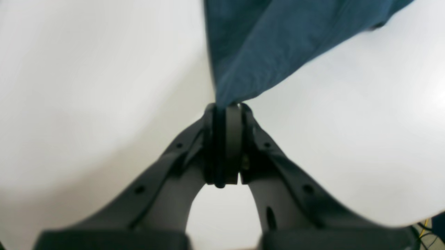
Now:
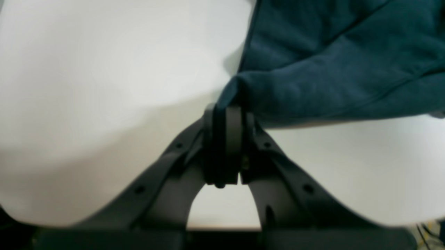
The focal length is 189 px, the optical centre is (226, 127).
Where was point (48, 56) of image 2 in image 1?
[29, 120]
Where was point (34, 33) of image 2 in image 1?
[15, 101]
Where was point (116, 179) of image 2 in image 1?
hidden
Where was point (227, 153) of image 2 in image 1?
on the gripper
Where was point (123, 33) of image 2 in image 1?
[94, 94]
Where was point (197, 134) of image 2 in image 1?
on the gripper
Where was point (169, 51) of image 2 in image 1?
[135, 105]
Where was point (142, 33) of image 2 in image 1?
[110, 92]
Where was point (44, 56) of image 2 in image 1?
[25, 121]
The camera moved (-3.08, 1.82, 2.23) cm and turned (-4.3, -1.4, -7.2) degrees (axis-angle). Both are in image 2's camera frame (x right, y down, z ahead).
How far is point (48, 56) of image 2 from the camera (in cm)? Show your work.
Match in image 1: (29, 120)
Lens distortion: small
Corrected for the turn = (29, 120) rotated by (4.3, 1.4, 7.2) degrees = (40, 82)
Disparity in y = 82 - 56 = 26 px
Pixels from centre = 82 - 127 = -45 px
Depth = (focal length · move down - pixels from centre · move ahead) / disparity = (189 · 1.82 - (-45) · 2.23) / 26 = (343.98 - (-100.35)) / 26 = 444.33 / 26 = 17.1 cm
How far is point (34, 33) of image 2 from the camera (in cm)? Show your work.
Match in image 1: (15, 101)
Lens distortion: too large to triangulate
Estimated depth ≈ 16.3 cm
